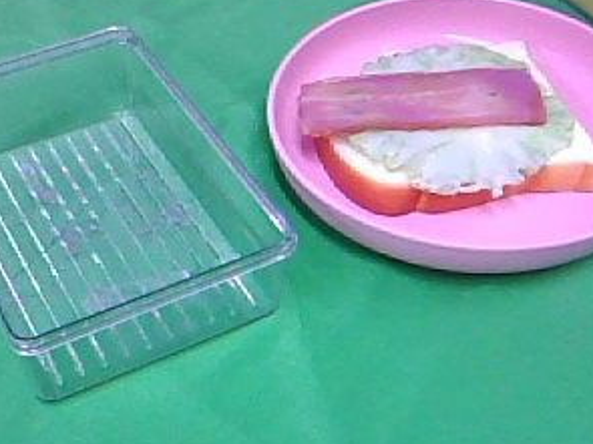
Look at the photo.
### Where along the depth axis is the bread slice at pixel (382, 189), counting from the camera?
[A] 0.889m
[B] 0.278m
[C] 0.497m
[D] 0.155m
C

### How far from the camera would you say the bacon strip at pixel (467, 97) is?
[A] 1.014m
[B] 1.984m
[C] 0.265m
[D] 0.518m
D

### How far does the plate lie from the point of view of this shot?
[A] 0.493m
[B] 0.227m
A

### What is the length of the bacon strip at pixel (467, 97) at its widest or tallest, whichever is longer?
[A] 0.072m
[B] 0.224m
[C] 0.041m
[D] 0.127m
D

